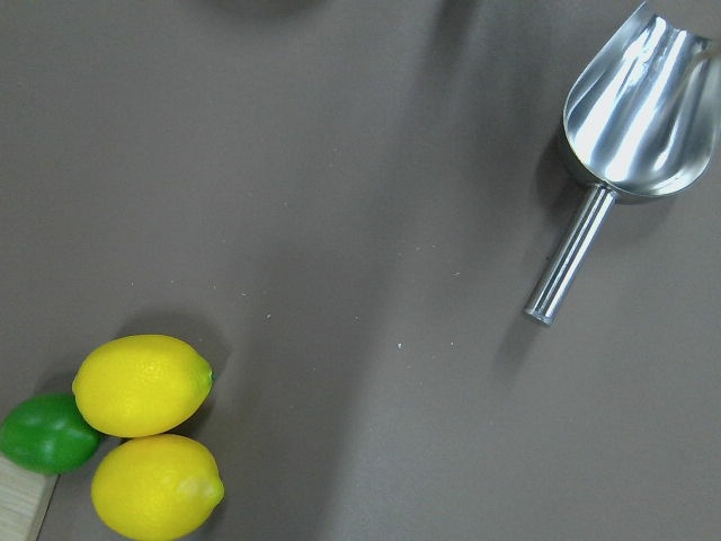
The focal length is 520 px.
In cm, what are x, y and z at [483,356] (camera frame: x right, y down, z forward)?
(8.6, 6.2, 36.9)

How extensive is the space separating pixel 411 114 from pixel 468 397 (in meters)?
0.208

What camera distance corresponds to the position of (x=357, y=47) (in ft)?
1.271

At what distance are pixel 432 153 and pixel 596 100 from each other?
0.113 metres

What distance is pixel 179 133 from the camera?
0.395 m

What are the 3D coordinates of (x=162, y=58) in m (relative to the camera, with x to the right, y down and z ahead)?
(-0.153, -0.162, 0.399)

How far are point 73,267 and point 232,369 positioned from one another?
0.146 metres

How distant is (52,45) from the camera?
16.02 inches

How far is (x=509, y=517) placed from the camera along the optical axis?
1.189ft

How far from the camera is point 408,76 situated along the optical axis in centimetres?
38.3

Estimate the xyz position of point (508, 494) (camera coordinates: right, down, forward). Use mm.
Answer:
(102, 157, 363)

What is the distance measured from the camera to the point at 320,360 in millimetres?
379

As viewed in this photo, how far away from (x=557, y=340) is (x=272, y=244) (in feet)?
0.708

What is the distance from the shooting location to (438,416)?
14.56 inches

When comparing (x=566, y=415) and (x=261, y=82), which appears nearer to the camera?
(x=566, y=415)

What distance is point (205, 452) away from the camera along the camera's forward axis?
0.353 m

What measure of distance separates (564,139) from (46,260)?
0.384 meters

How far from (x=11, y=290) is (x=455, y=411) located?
0.348 metres

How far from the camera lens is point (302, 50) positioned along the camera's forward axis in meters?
0.391
